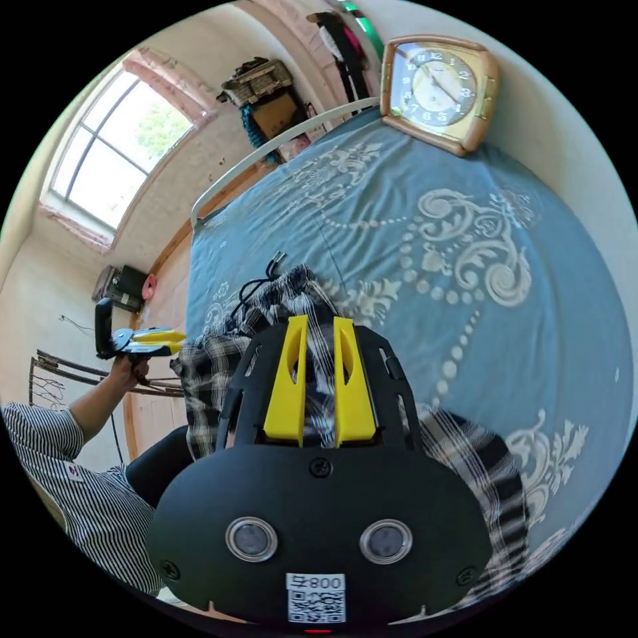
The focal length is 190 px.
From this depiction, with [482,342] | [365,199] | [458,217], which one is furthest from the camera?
[365,199]

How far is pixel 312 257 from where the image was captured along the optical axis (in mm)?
270

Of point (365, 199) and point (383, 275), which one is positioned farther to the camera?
point (365, 199)

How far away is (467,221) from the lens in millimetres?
180

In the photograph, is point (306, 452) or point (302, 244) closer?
point (306, 452)

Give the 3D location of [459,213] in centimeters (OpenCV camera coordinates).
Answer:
(19.6, -15.2, 18.7)

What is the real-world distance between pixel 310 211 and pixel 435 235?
0.725 feet

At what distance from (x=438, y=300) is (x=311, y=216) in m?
0.252

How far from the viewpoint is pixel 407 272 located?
0.667 ft

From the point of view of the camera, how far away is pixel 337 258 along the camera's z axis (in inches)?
9.82

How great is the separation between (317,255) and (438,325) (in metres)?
0.190

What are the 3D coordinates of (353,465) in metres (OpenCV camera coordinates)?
(0.010, 0.041, 0.044)

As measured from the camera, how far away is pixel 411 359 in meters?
0.175

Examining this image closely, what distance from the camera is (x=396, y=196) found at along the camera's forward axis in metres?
0.239

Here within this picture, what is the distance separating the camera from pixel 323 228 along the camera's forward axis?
28.0 cm

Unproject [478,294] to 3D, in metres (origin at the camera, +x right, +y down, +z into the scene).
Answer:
(0.177, -0.032, 0.160)

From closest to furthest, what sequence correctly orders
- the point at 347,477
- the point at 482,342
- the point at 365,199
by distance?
the point at 347,477, the point at 482,342, the point at 365,199

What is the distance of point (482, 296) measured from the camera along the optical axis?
15.7cm

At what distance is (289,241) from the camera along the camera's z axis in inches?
12.07

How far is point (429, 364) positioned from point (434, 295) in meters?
0.076

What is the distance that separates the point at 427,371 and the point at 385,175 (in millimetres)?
326

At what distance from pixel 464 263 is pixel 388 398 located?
205 mm

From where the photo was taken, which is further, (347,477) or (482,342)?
(482,342)
